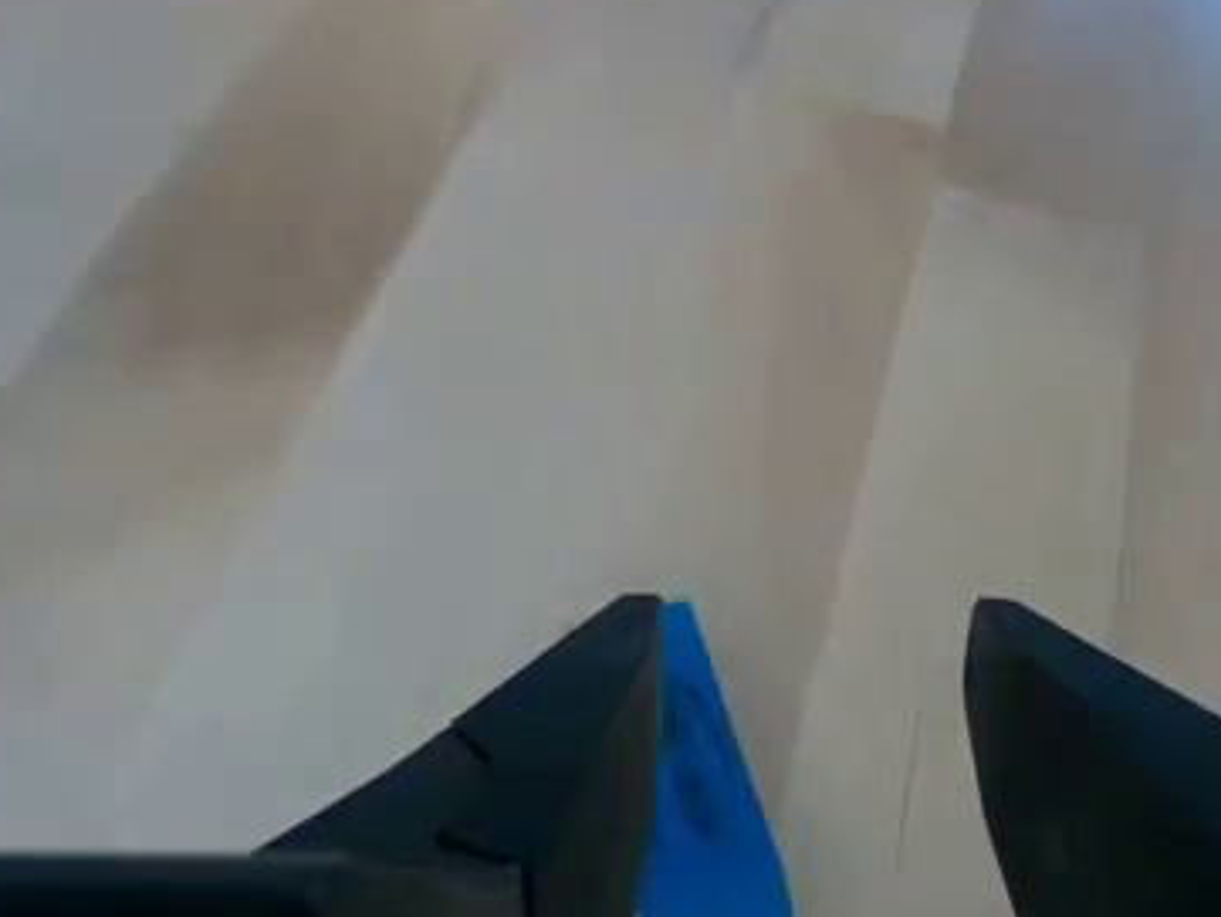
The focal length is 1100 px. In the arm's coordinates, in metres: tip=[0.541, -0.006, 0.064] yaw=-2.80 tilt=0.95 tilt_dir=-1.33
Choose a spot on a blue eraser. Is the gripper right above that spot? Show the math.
Blue eraser: at (715, 905)
Going straight down, the gripper lands at: (736, 818)
Offset right in the image ~ -0.003 m
Offset up in the image ~ -0.012 m
Image right, in the arm's axes = (cos(yaw), sin(yaw)) = (cos(-2.80), sin(-2.80)) = (-0.942, -0.335)
Image up, in the arm's axes = (-sin(yaw), cos(yaw)) = (0.335, -0.942)
Move = offset right * image right + offset up * image up = -0.003 * (-0.942, -0.335) + (-0.012) * (0.335, -0.942) = (-0.001, 0.012) m
New position = tip + move = (0.541, -0.006) + (-0.001, 0.012) = (0.540, 0.006) m
Distance to move = sqrt((-0.001)**2 + 0.012**2) = 0.012 m
Lined up (within 0.02 m)? 0.012 < 0.02, so yes
